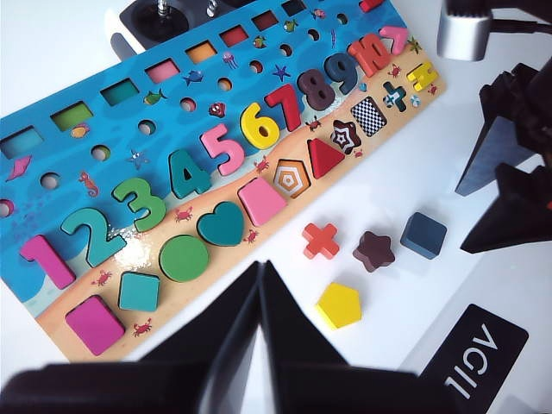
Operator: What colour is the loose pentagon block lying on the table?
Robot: Bright yellow
Operator: Let me know the depth of the puzzle board @ column 104, row 129. No need to be exact. Say it as you would aloud.
Robot: Twenty-nine centimetres.
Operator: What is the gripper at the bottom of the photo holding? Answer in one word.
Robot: Nothing
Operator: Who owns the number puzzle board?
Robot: The photo doesn't show who owns the puzzle board, so I can't tell.
Operator: Next, the distance between the white worktop @ column 414, row 172 and the red cross @ column 321, row 241. No need to be exact. Say it as you would aloud.
Robot: Thirteen centimetres.
Operator: Has the brown star @ column 375, row 250 got more than 40 centimetres of space between it and the camera?
Robot: Nope.
Operator: Let me know the depth of the point at column 126, row 180. No need to be exact. Say it as you would aloud.
Robot: Twenty-eight centimetres.
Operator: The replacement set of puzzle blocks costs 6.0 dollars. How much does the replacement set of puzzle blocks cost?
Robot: The replacement set of puzzle blocks costs 6.0 dollars.
